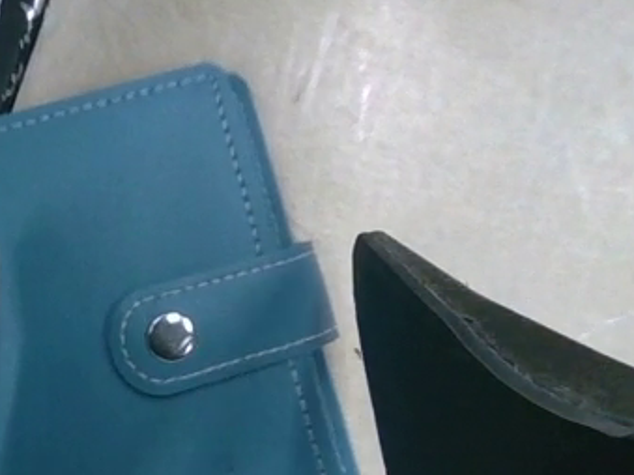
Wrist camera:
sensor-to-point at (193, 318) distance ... 6.4 inches
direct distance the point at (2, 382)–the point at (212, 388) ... 1.7 inches
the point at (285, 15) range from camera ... 7.5 inches
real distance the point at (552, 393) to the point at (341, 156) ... 4.5 inches
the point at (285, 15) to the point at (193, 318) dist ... 3.0 inches
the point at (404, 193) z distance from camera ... 7.5 inches
